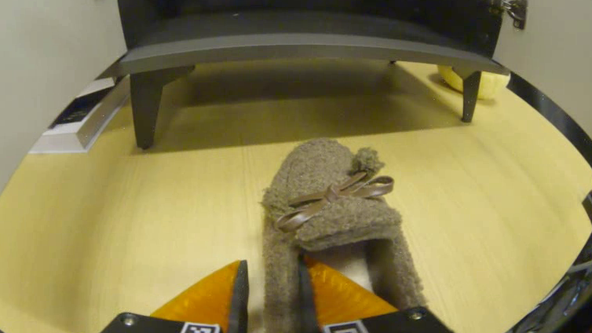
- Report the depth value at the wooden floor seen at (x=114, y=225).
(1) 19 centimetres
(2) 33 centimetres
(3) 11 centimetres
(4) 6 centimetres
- 1
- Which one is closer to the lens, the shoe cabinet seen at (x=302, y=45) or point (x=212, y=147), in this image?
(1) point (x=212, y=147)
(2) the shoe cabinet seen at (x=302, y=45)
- 2
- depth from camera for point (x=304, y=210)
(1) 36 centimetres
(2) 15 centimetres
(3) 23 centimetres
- 2
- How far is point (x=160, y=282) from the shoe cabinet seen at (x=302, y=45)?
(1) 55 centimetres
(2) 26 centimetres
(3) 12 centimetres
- 2
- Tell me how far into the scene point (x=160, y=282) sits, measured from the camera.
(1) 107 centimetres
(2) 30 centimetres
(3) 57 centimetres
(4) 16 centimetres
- 4
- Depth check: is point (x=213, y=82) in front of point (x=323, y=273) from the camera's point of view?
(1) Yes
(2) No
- 2
